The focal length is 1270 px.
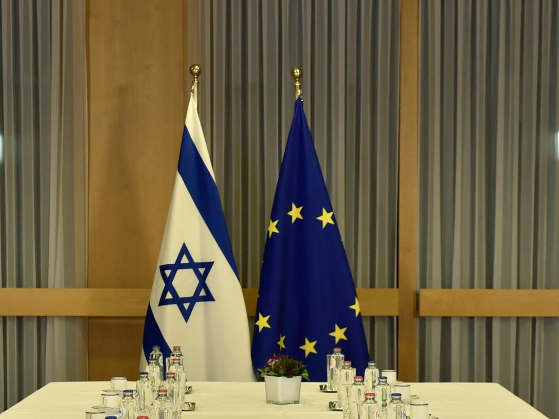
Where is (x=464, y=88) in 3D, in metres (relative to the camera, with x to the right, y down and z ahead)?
(1.08, -0.70, 7.51)

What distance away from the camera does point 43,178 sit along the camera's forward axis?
24.4 feet

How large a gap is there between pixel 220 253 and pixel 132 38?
1396 millimetres

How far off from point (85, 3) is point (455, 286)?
273cm

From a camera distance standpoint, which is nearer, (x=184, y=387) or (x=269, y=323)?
(x=184, y=387)

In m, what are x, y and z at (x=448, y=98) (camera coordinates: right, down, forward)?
(0.99, -0.64, 7.52)

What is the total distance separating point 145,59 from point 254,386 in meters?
2.72

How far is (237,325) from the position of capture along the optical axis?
6959 millimetres

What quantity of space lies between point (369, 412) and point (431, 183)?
403 cm

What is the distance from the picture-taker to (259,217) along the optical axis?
7.54m

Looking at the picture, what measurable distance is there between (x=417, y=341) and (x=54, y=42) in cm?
276

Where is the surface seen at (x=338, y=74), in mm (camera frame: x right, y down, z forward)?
(344, -787, 7500)

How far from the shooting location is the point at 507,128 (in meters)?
7.51

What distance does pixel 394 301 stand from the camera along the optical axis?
7.47 m

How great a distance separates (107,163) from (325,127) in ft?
4.23

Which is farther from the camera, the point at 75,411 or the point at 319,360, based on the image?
the point at 319,360

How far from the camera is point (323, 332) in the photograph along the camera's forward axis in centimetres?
700

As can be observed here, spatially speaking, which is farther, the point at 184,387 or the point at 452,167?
the point at 452,167

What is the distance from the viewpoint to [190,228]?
23.0 feet

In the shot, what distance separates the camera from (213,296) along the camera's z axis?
6973mm

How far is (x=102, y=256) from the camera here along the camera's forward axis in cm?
741
